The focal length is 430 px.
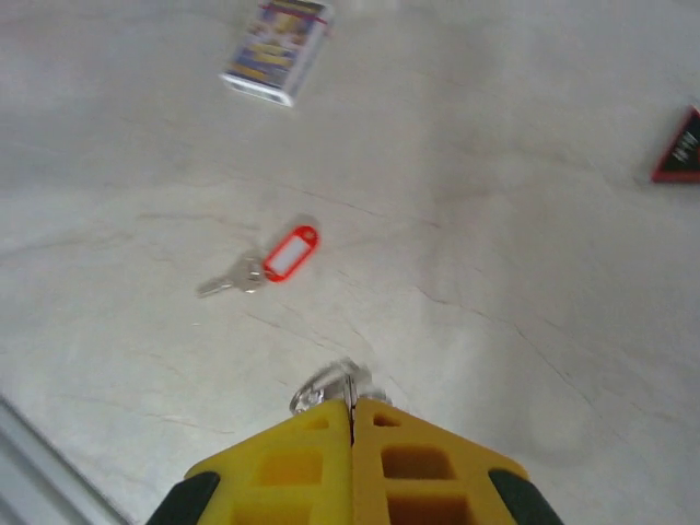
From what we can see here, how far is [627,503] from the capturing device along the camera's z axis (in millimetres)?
240

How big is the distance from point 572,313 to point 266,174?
23.6 centimetres

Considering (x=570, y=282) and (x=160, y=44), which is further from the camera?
(x=160, y=44)

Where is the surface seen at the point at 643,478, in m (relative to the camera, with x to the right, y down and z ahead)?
(0.169, 0.122, 0.241)

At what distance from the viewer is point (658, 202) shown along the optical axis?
0.278 metres

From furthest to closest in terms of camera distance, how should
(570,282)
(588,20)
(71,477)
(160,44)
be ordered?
(160,44)
(588,20)
(71,477)
(570,282)

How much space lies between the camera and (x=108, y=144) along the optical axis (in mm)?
366

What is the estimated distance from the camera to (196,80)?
0.368 m

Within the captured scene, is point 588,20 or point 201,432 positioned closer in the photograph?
point 201,432

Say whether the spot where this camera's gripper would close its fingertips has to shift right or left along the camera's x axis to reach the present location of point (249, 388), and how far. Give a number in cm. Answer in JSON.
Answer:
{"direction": "left", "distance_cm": 6.6}

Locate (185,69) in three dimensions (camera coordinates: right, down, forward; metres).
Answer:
(-0.139, -0.170, 0.373)

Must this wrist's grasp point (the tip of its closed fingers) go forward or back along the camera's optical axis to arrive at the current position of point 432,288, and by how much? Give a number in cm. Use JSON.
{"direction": "forward", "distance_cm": 19.6}

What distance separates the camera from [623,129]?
295 mm

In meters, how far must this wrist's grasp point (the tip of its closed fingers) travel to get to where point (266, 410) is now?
0.211

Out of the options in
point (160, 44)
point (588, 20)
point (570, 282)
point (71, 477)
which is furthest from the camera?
point (160, 44)

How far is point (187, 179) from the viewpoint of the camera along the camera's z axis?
0.343 meters

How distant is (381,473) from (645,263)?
0.280m

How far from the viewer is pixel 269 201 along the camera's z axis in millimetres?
326

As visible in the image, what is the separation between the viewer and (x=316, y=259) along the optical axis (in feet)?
1.010

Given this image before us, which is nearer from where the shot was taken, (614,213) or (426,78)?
(614,213)

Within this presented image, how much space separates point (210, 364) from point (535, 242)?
0.237 metres

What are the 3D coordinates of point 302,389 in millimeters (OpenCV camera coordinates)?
(-28, 84, 286)

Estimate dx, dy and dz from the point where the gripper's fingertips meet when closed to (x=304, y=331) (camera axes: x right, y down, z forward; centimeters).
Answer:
(-2.9, 1.2, 20.3)

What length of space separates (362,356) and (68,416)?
219mm

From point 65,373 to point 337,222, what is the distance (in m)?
0.232

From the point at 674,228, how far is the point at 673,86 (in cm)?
10.4

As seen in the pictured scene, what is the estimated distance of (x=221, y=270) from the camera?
1.043 feet
